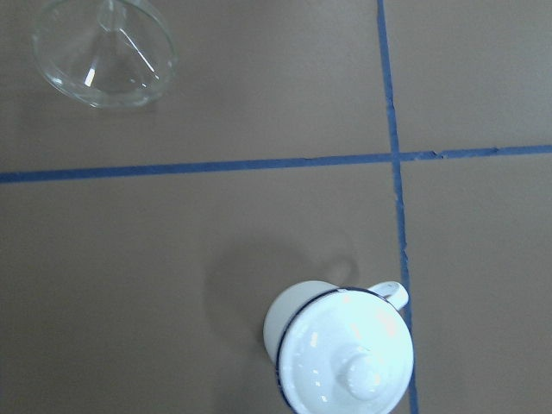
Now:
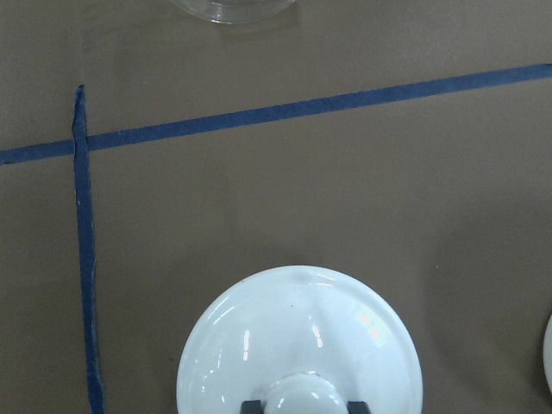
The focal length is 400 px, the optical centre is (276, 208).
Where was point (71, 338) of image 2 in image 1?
out of view
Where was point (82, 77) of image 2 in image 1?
out of view
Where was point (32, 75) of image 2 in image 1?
out of view
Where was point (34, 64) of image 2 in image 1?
out of view
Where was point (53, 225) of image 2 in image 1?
out of view
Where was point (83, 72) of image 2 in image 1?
out of view
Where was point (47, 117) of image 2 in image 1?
out of view
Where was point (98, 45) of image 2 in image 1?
out of view
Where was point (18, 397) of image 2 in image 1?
out of view
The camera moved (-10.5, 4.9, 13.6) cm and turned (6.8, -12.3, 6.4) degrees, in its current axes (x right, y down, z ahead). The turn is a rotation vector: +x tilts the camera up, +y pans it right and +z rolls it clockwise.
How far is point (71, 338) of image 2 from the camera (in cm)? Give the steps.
Match in image 1: out of view, so can't triangulate
Estimated depth ≈ 23.3 cm
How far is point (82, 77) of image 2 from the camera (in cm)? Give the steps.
Match in image 1: out of view, so can't triangulate
Estimated depth ≈ 25.9 cm
